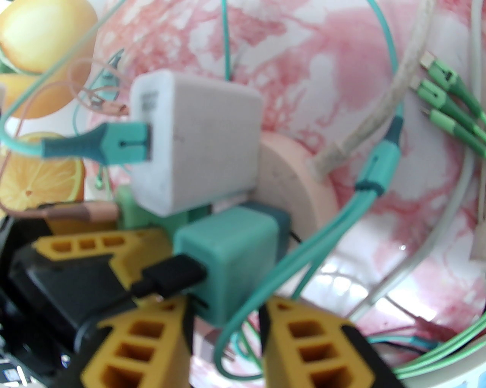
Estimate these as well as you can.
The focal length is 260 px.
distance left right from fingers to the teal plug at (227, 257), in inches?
left: 0.1 inches
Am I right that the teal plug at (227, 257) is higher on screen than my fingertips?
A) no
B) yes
B)
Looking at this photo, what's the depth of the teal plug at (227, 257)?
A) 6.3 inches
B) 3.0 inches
B)
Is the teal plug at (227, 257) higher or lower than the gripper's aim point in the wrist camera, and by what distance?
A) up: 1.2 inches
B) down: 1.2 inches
A)
